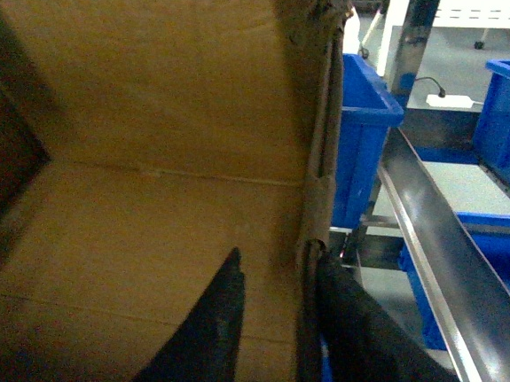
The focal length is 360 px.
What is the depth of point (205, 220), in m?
0.33
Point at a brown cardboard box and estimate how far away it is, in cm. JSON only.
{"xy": [179, 97], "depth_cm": 29.6}
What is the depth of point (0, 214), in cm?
34.4
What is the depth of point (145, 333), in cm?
26.6
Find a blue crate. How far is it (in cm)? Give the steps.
Position in the image: (498, 134)
Endpoints: (498, 60), (498, 175)
Span in the image = 175 - 60 = 115 px
True span ≈ 20.3 cm
Distance from the camera = focal length × true span / span in the image = 360 × 20.3 / 115 = 63.5 cm
